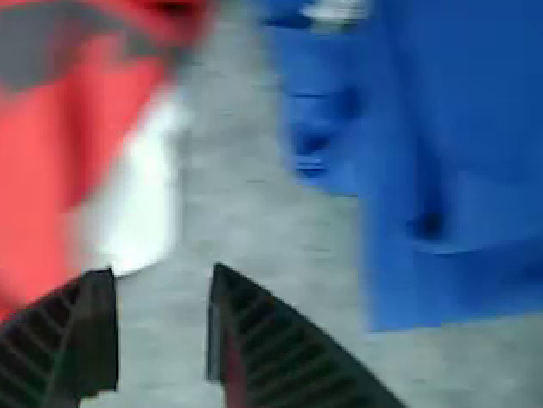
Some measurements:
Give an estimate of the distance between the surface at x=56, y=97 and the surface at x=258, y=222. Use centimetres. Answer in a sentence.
The surface at x=56, y=97 and the surface at x=258, y=222 sit about 9.4 centimetres from each other.
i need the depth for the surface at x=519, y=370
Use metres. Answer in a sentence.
From the lens, the surface at x=519, y=370 is about 0.266 metres away.
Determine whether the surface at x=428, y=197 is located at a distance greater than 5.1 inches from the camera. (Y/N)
Y.
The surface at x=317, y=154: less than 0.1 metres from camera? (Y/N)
N.
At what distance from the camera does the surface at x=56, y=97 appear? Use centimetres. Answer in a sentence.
From the lens, the surface at x=56, y=97 is about 17.3 centimetres away.
